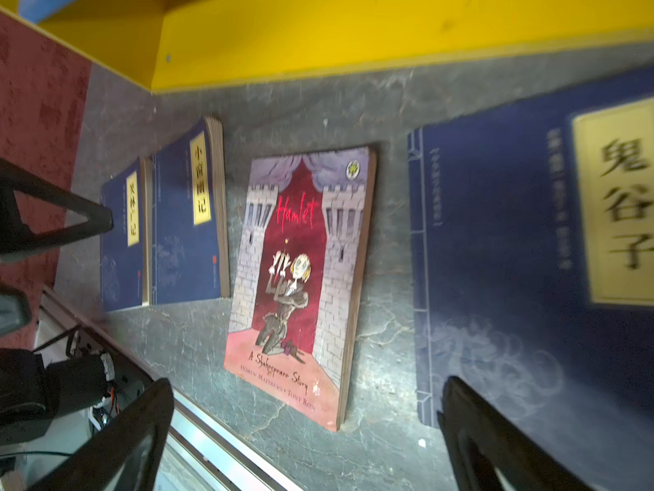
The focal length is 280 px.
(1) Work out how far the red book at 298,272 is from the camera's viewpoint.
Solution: Looks like 23.9 cm.
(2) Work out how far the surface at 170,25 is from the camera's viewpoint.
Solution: Looks like 33.9 cm.
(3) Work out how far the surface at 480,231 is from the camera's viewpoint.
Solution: Looks like 17.8 cm.
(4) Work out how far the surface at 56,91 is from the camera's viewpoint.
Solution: Looks like 48.2 cm.
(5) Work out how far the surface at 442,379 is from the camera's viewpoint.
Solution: Looks like 18.5 cm.
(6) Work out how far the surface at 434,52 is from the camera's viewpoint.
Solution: Looks like 19.7 cm.
